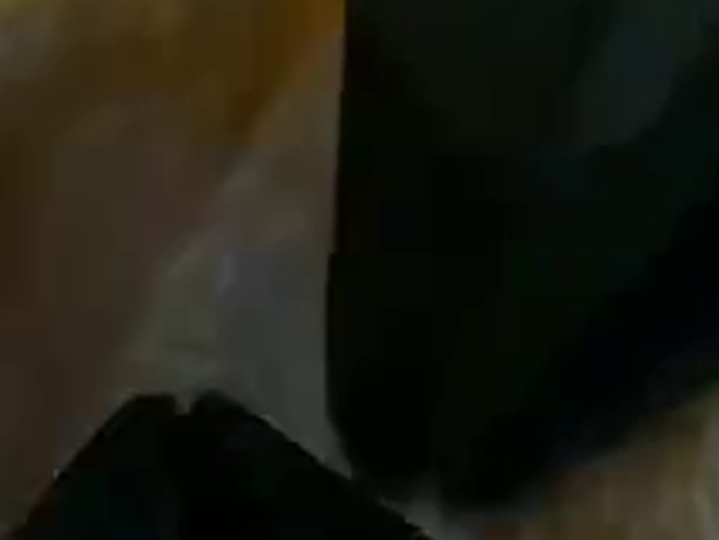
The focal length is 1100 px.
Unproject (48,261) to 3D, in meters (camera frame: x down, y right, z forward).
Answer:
(-0.001, -0.033, 0.114)

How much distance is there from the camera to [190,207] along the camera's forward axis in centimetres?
11.6

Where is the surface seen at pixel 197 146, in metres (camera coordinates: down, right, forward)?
(-0.013, -0.017, 0.117)

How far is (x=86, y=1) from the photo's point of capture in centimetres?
11.8

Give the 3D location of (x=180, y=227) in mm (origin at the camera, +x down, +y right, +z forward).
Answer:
(-4, -19, 116)

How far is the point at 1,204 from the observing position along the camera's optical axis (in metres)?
0.114

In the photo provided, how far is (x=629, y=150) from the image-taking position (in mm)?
78

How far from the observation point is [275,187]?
11.7cm

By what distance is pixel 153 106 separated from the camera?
0.117m

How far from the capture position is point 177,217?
0.116 m

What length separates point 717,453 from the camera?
0.386ft

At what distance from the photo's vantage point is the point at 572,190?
0.082 m
